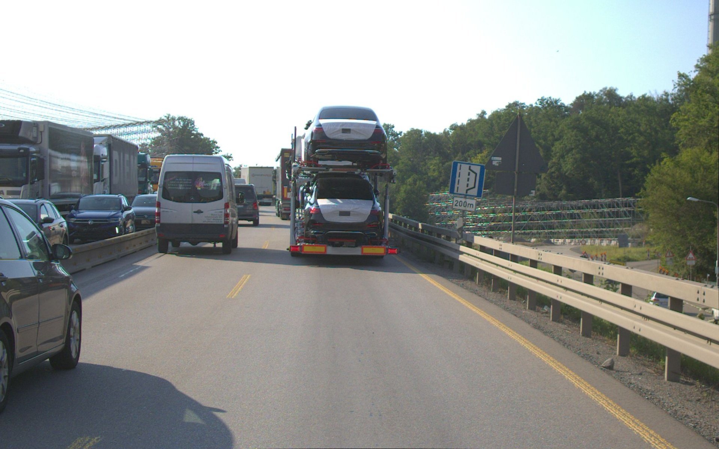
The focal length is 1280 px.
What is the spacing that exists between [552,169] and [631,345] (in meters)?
10.2

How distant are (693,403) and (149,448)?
183 inches

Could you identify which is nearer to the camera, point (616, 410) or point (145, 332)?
point (616, 410)

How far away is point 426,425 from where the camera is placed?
8885 millimetres

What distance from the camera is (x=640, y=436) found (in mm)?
8620

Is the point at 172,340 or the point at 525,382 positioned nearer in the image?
the point at 525,382

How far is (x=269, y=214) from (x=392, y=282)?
35801 millimetres

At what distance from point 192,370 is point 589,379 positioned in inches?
140

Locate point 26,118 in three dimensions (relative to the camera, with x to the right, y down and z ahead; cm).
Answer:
(-1028, -313, 3991)

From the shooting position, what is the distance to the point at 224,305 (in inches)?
732

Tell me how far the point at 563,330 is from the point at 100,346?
6026mm

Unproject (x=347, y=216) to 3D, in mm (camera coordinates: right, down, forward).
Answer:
(-222, -83, 29213)

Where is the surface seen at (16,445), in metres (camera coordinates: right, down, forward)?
(-2.12, 1.40, 8.00)

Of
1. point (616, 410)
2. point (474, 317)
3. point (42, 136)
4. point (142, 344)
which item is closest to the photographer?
point (616, 410)

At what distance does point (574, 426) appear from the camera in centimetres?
904

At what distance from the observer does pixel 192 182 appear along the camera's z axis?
32.7 meters

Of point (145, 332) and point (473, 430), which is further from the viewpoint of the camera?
point (145, 332)

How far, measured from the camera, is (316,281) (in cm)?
2410

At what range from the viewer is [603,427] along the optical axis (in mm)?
8949

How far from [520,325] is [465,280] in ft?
31.4

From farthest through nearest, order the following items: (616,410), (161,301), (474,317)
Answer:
1. (161,301)
2. (474,317)
3. (616,410)

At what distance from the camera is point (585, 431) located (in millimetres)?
8834

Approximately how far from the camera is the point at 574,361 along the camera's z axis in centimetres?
1271
